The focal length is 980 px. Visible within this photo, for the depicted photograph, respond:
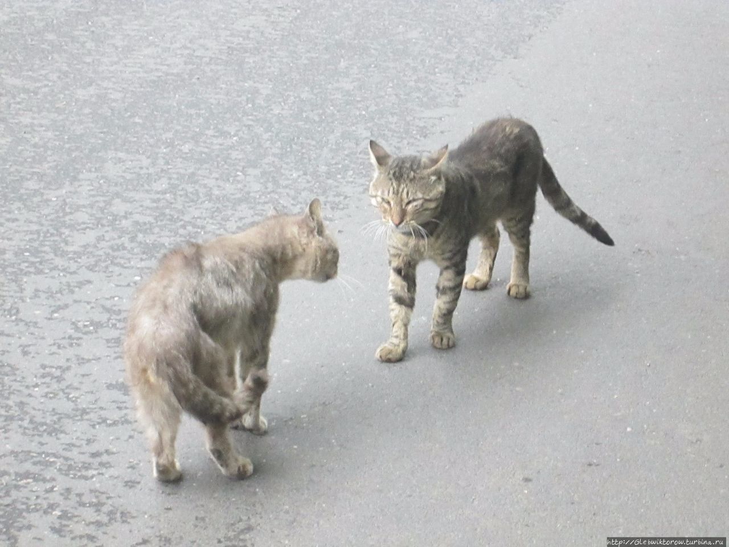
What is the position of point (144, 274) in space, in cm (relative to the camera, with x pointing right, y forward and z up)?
(-114, 507, 0)

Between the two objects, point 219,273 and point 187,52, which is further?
point 187,52

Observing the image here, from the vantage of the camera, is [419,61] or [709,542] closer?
[709,542]

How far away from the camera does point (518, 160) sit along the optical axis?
5.11 meters

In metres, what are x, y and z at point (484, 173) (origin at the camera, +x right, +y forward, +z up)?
(0.60, 4.93, 0.50)

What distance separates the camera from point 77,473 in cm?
375

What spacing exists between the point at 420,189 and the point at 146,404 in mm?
1680

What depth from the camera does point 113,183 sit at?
233 inches

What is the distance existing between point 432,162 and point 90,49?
164 inches

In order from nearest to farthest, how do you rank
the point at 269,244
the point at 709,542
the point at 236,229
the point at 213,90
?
the point at 709,542, the point at 269,244, the point at 236,229, the point at 213,90

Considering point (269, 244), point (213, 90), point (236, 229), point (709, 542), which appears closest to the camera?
point (709, 542)

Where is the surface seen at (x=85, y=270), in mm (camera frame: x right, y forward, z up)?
(-1448, 5078, 16)

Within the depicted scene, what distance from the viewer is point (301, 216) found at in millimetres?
4355

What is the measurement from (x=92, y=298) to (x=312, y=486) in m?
1.72

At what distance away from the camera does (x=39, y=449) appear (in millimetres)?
3867

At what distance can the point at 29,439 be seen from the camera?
391cm

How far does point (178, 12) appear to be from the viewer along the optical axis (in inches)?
341

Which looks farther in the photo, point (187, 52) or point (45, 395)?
point (187, 52)

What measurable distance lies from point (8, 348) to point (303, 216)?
1.47 m

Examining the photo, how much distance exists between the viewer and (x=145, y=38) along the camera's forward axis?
802 centimetres

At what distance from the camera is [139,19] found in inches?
331

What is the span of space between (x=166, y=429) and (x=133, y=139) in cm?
329

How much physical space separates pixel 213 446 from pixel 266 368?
1.54 ft
